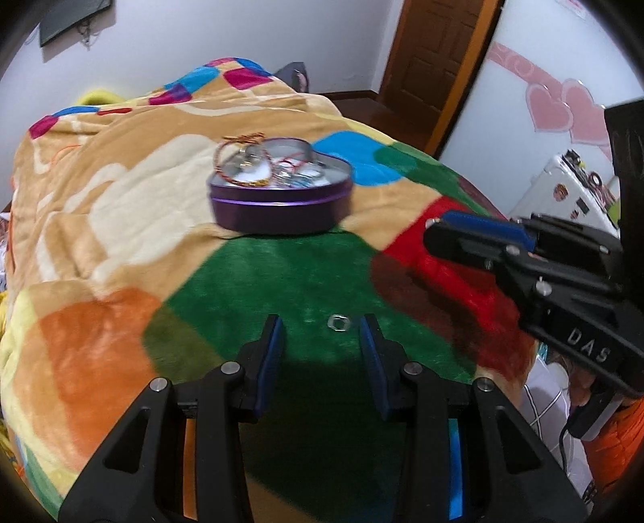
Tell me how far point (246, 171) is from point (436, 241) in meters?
0.147

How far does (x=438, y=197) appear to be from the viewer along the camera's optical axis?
20.5cm

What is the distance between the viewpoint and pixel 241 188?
0.454 ft

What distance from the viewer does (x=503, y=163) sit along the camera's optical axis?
0.796 meters

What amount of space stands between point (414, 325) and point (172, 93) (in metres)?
0.745

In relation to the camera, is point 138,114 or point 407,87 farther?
point 407,87

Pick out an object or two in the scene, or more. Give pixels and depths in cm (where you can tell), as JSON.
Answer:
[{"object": "purple heart-shaped tin", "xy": [282, 211], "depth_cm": 14.7}, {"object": "small silver ring", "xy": [339, 322]}]

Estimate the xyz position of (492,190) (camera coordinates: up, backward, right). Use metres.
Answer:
(0.318, -0.908, 0.782)

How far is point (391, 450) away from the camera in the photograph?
0.297 ft

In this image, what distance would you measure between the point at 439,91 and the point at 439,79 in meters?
0.096

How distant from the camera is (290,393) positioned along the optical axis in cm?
10.7

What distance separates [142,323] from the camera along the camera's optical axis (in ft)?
0.378

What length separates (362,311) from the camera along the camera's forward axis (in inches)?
5.44

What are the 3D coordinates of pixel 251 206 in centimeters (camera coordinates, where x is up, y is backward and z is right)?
(3.2, -14.3, -4.3)

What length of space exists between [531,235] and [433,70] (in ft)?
6.150

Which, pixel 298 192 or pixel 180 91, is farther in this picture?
pixel 180 91

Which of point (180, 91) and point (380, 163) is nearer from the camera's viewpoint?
point (380, 163)

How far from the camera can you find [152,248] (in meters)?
0.146
